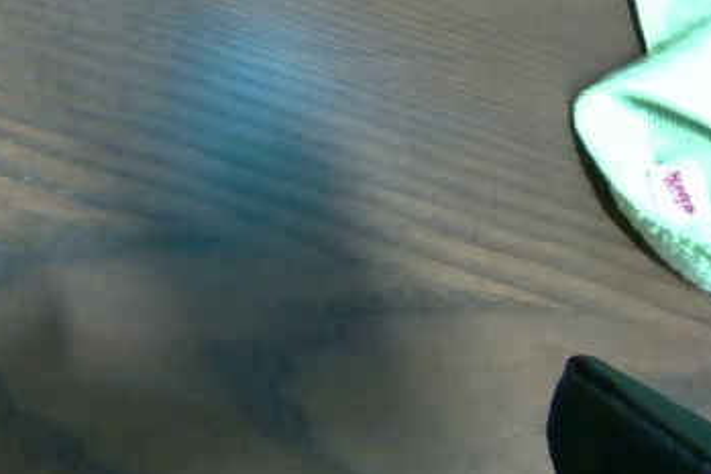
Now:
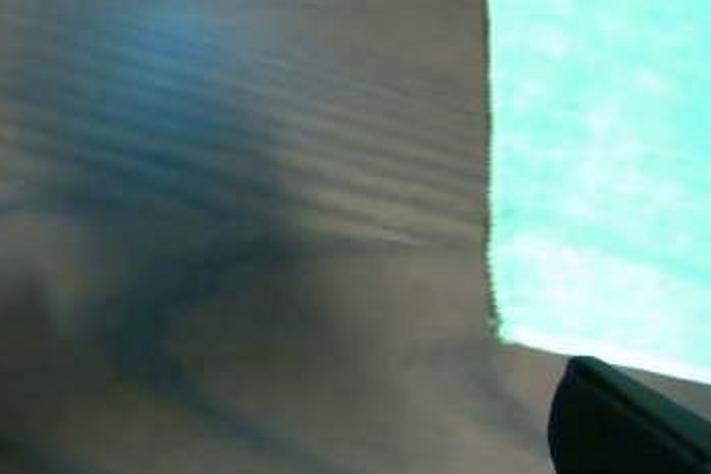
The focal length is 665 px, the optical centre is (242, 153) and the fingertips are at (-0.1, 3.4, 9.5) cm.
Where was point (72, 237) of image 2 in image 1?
[198, 275]
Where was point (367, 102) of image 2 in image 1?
[496, 154]
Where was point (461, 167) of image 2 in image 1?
[595, 227]
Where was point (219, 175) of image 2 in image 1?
[346, 222]
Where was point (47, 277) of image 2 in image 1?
[175, 315]
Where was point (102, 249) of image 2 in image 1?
[227, 289]
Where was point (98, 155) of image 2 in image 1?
[227, 196]
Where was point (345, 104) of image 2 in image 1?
[474, 155]
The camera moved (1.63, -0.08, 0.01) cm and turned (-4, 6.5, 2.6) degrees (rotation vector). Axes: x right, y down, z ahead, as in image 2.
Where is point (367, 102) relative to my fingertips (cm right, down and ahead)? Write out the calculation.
Match in image 1: (496, 154)
Lens distortion: small
With the camera's turn undone = (496, 154) rotated by (4, -6.5, -2.6) degrees = (412, 99)
Disparity in x = 412 - 367 = 45 px
Pixels from centre = 412 - 242 = 170 px
Depth = (focal length * move right - pixels from centre * move ahead) / disparity = (665 * 1.63 - 170 * 0.01) / 45 = (1083.95 - 1.7) / 45 = 1082.25 / 45 = 24.1 cm
Right of the camera = (x - centre x) * depth / focal length = (367 - 242) * 24.1 / 665 = 4.5 cm
Down from the camera = (y - centre y) * depth / focal length = (102 - 153) * 24.1 / 665 = -1.8 cm
Offset = (right, down, depth) - fingertips = (4.5, -1.8, 24.1) - (-0.1, 3.4, 9.5) = (4.6, -5.2, 14.6) cm
If I closed now, would that point be between the fingertips? no
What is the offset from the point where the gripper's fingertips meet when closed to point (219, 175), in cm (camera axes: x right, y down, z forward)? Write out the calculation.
Match in image 1: (346, 222)
Lens distortion: small
With the camera's turn undone = (346, 222) rotated by (4, -6.5, -2.6) degrees = (271, 172)
Disparity in x = 271 - 219 = 52 px
Pixels from centre = 271 - 242 = 29 px
Depth = (focal length * move right - pixels from centre * move ahead) / disparity = (665 * 1.63 - 29 * 0.01) / 52 = (1083.95 - 0.29) / 52 = 1083.66 / 52 = 20.8 cm
Right of the camera = (x - centre x) * depth / focal length = (219 - 242) * 20.8 / 665 = -0.7 cm
Down from the camera = (y - centre y) * depth / focal length = (175 - 153) * 20.8 / 665 = 0.7 cm
Offset = (right, down, depth) - fingertips = (-0.7, 0.7, 20.8) - (-0.1, 3.4, 9.5) = (-0.6, -2.7, 11.3) cm
If I closed now, would that point be between the fingertips? no
